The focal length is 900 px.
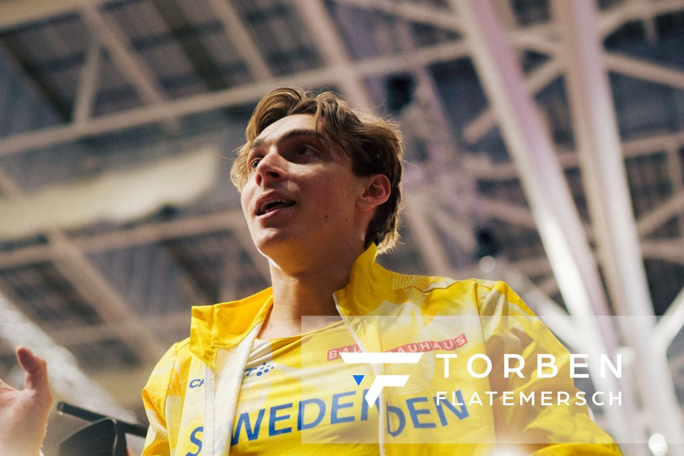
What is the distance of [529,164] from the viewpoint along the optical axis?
6.59 m

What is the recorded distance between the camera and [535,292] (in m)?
9.36

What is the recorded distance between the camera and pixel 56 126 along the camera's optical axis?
973 cm

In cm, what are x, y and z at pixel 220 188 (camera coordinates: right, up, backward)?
(-119, 39, -878)

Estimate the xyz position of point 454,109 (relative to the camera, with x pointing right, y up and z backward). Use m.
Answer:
(1.12, 1.19, -9.01)

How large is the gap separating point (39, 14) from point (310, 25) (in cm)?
273

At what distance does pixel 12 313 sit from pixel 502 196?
228 inches

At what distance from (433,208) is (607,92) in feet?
8.95

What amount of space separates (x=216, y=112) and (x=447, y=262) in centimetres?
311

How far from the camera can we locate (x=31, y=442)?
1.46m

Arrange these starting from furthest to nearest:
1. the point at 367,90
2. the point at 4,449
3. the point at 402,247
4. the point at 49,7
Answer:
the point at 402,247, the point at 367,90, the point at 49,7, the point at 4,449

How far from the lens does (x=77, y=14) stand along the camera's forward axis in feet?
28.7

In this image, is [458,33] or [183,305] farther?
[183,305]

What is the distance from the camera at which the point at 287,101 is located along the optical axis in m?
2.02

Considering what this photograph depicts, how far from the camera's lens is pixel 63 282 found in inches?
465

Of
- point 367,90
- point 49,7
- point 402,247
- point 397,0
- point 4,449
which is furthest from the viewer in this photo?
point 402,247

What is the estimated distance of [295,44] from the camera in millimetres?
8729

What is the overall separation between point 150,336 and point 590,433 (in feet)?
35.0

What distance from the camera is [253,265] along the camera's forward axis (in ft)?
37.0

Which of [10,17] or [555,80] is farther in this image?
[555,80]

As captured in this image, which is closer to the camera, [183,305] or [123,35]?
[123,35]

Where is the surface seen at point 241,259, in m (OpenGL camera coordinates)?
(-1.26, -0.39, -11.20)

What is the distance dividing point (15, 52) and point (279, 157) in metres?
8.40
